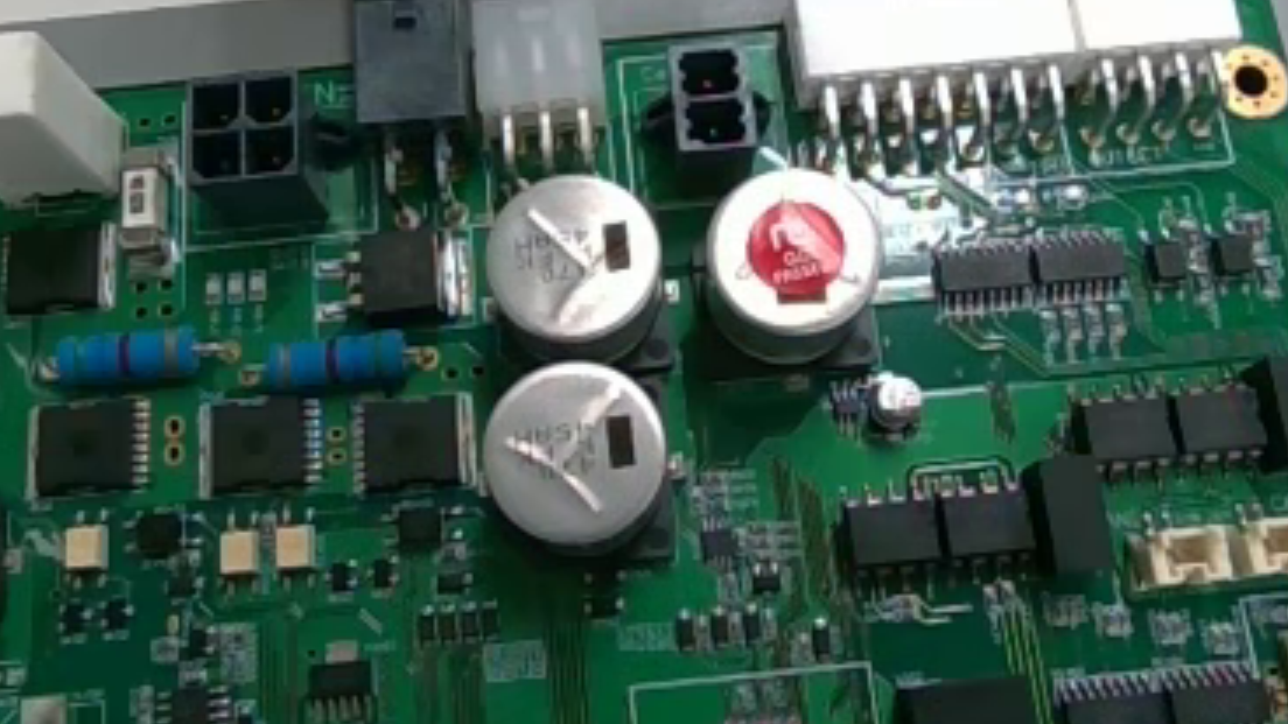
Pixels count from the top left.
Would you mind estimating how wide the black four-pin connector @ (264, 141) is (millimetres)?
13

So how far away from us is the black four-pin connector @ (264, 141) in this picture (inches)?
5.8

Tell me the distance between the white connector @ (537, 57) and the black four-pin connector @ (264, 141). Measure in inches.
1.2

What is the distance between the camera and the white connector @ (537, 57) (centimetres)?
15.3

